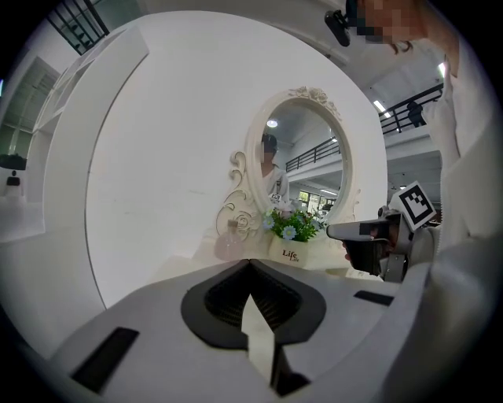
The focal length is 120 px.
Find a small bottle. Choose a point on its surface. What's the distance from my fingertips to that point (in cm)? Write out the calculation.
Where the fingertips would meet: pixel (258, 255), depth ≈ 11.0 cm
Small bottle: pixel (229, 244), depth ≈ 37.5 cm
Forward = object depth - fingertip depth = 37.5 - 11.0 = 26.5 cm
Right of the fingertips ≈ -7.6 cm
Down from the fingertips ≈ 8.8 cm
Distance = √(forward² + right² + down²) = √(26.5² + (-7.6)² + 8.8²) = 28.9 cm
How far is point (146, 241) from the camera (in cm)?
35.1
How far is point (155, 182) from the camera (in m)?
0.36
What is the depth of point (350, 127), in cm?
45.6
